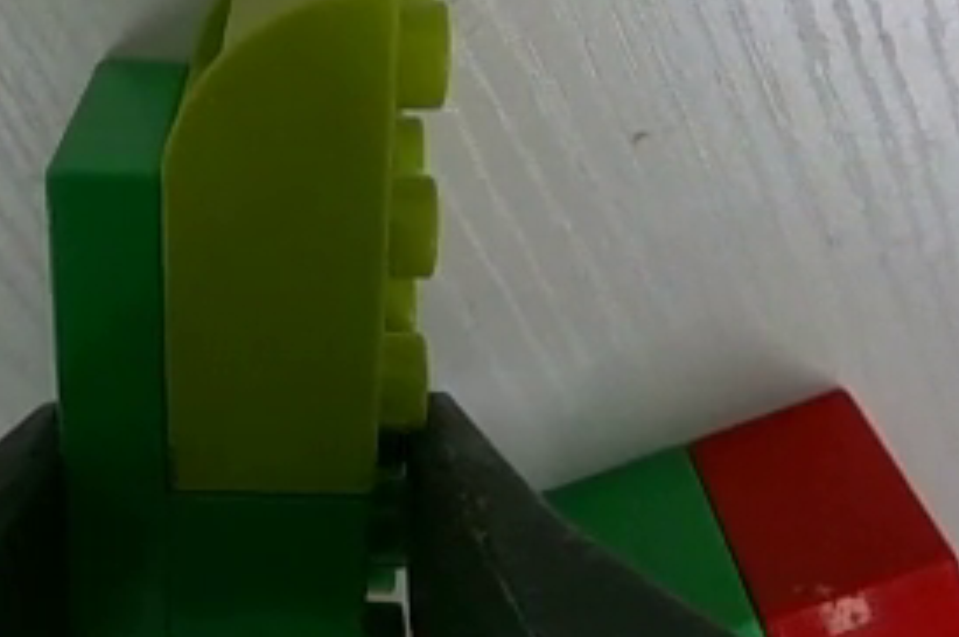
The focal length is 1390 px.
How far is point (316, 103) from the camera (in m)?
0.114
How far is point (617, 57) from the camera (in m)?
0.142
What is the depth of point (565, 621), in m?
0.087
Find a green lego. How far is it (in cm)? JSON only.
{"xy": [106, 246], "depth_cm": 12.0}
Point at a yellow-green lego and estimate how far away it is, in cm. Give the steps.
Location: (302, 201)
Edge pixels: (167, 194), (436, 210)
Size in the image = sqrt((436 - 167)^2 + (210 - 194)^2) = 269 px
Real size ≈ 2.5 cm
Distance from the camera = focal length * real size / size in the image = 1390 * 2.5 / 269 = 12.9 cm
